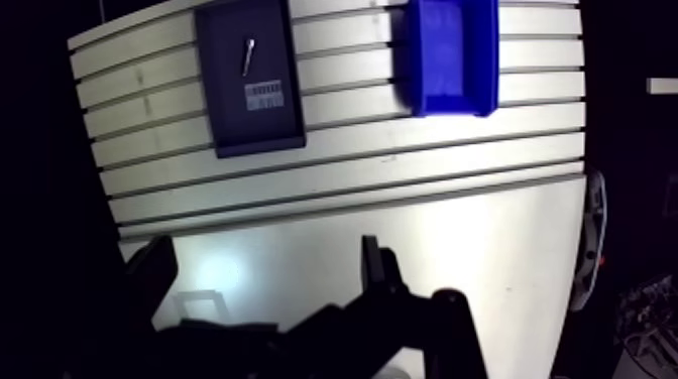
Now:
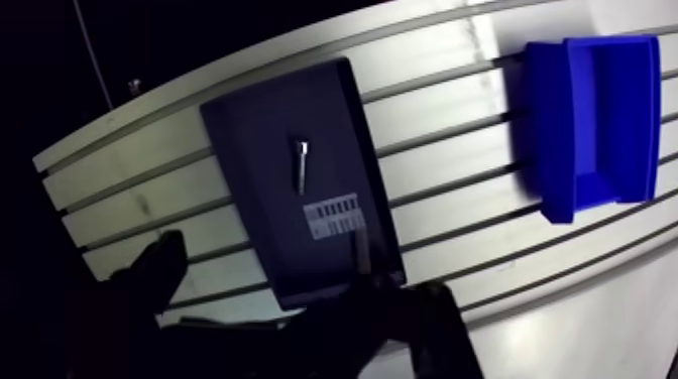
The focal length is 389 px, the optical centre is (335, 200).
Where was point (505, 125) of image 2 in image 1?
[389, 50]
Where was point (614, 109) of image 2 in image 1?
[475, 48]
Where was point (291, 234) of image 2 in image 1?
[234, 105]
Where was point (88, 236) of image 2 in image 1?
[92, 100]
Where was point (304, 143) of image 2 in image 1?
[252, 40]
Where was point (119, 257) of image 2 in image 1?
[111, 120]
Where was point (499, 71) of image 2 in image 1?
[387, 14]
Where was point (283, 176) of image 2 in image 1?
[235, 64]
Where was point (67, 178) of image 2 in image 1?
[88, 56]
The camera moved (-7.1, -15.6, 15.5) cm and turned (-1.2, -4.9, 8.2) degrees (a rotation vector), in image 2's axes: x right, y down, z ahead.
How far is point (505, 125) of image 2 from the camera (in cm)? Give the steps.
In image 1: (389, 50)
Lens distortion: too large to triangulate
Depth ≈ 32.3 cm
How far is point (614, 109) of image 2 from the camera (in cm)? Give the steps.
In image 1: (475, 48)
Lens distortion: too large to triangulate
Depth ≈ 29.3 cm
